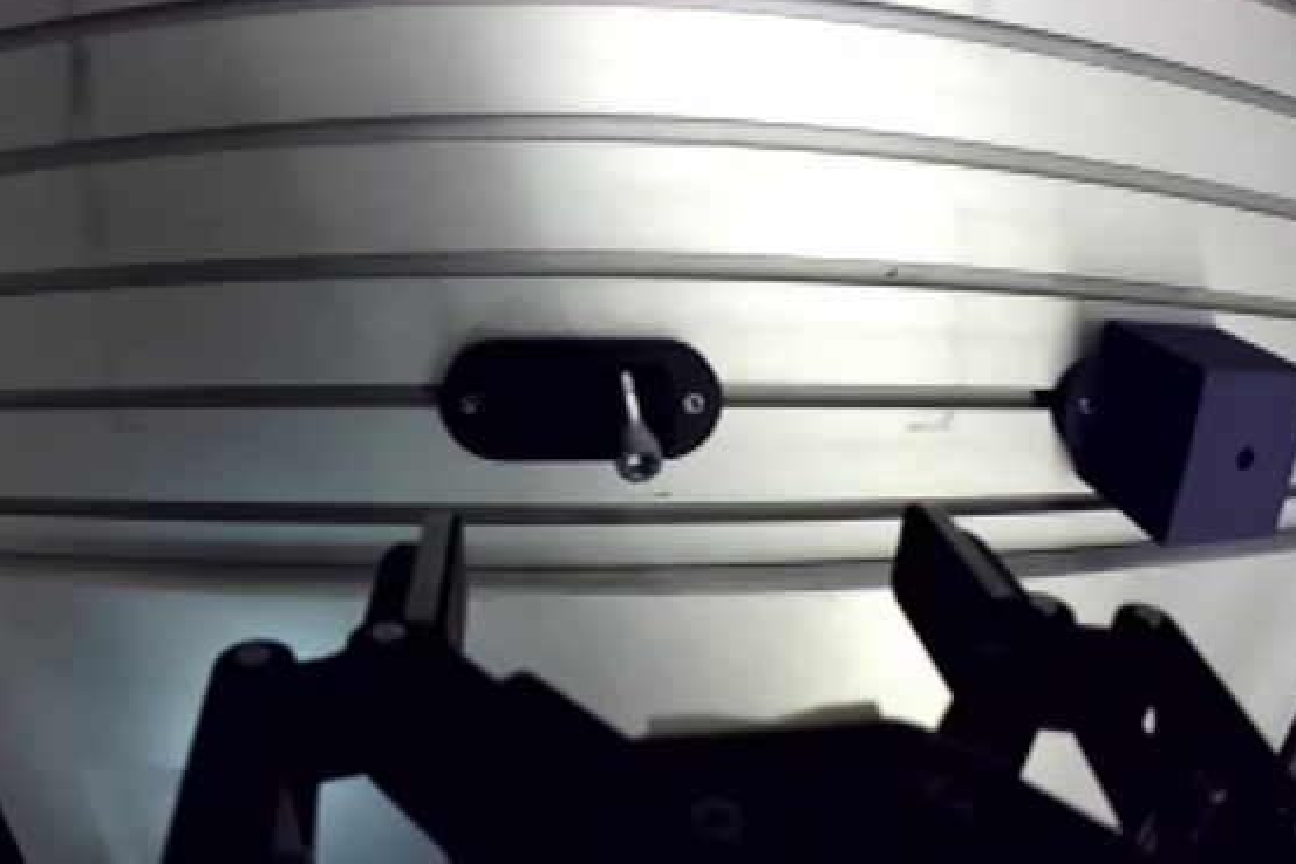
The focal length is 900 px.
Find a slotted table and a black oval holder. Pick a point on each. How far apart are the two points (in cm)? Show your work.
Slotted table: at (474, 193), depth ≈ 31.2 cm
Black oval holder: at (547, 401), depth ≈ 32.3 cm
Difference across the image ≈ 7.8 cm
Depth difference = 32.3 − 31.2 = 1.1 cm
Total distance = √(difference across the image² + depth difference²) = √(7.8² + 1.1²) = 7.9 cm
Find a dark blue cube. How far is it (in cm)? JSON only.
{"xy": [1187, 429], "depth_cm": 27.6}
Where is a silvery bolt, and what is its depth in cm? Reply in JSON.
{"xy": [636, 429], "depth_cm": 29.7}
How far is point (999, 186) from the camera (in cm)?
30.9
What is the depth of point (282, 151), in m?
0.305
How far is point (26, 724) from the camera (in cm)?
38.3
